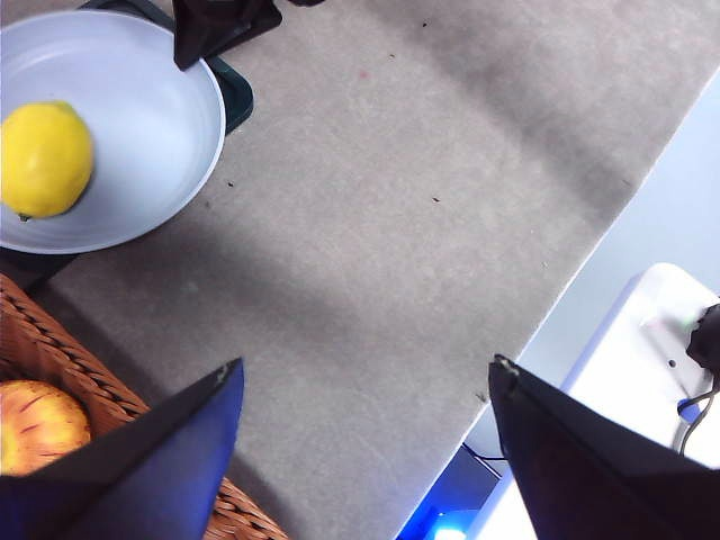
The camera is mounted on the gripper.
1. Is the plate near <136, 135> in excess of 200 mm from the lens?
yes
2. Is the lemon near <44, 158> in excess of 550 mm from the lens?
no
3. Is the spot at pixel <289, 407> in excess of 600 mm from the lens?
no
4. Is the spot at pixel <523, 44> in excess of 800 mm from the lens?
no
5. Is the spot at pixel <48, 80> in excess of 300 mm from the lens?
yes
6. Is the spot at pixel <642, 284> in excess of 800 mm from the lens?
no
